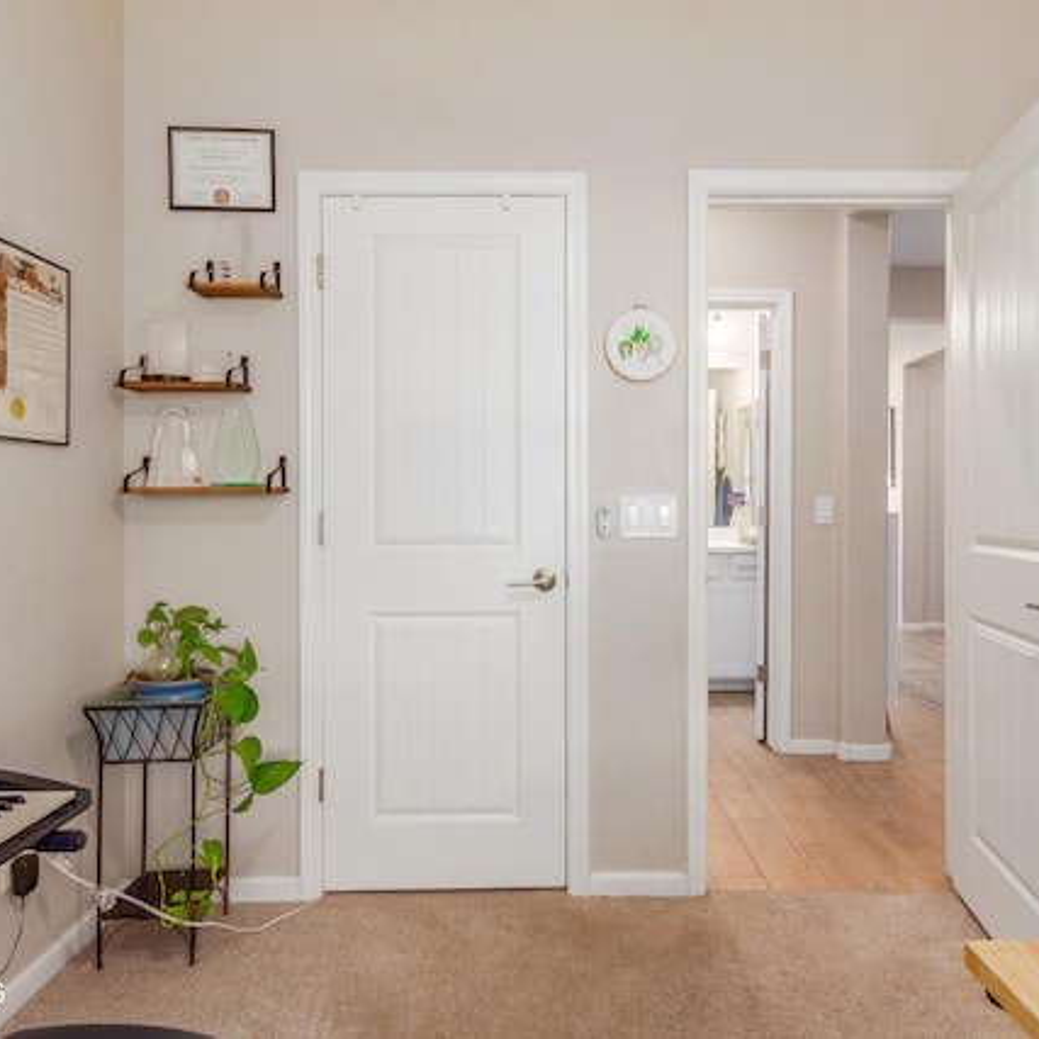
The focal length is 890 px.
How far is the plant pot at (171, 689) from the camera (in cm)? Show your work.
Edges: (131, 693), (210, 689)
Actual size ≈ 20.9 cm
Size in pixels = √((210 - 131)² + (693 - 689)²) = 79 px
Distance = focal length · actual size / size in pixels = 890 · 20.9 / 79 = 235.5 cm
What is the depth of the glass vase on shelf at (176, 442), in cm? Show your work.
Edges: (173, 407), (173, 486)
Actual size ≈ 22.7 cm
Size in pixels = 486 - 407 = 79 px
Distance = focal length · actual size / size in pixels = 890 · 22.7 / 79 = 255.7 cm
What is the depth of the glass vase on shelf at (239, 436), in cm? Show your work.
Edges: (236, 397), (236, 485)
Actual size ≈ 25.1 cm
Size in pixels = 485 - 397 = 88 px
Distance = focal length · actual size / size in pixels = 890 · 25.1 / 88 = 253.9 cm
